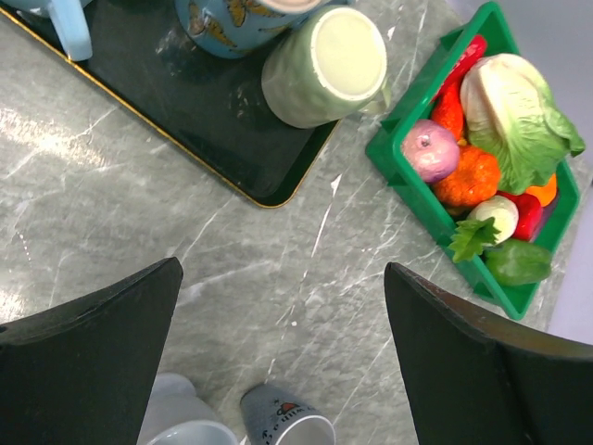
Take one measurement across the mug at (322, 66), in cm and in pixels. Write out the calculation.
True span ~ 11.5 cm
Edges: (261, 79), (385, 54)
Apparent span = sqrt((385 - 261)**2 + (79 - 54)**2) = 126 px
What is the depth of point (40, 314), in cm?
8.9
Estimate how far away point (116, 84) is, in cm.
28.7
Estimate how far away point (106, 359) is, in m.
0.093
